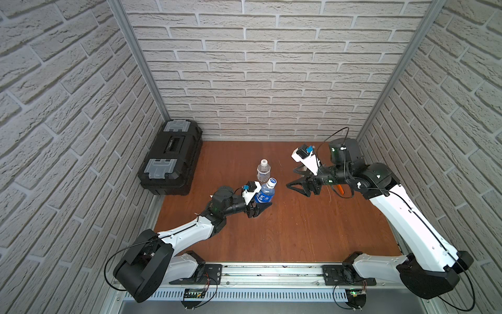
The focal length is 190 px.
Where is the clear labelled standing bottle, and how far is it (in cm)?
(263, 172), 87.1 cm
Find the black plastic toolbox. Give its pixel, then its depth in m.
(169, 167), 0.870 m
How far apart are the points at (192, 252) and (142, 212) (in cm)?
40.2
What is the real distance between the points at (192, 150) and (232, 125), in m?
0.299
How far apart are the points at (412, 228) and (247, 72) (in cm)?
86.2
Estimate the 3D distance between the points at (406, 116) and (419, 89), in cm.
12.0
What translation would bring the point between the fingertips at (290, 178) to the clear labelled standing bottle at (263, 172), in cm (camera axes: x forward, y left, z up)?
23.1, 8.2, 0.7
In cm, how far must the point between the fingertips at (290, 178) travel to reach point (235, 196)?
19.3
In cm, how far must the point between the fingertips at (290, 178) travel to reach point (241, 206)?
21.3
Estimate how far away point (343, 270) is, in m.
0.680
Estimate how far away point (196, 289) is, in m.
0.727
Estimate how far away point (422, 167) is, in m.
0.773
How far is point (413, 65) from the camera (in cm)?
82.8
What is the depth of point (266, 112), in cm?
111.6
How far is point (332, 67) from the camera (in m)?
0.910
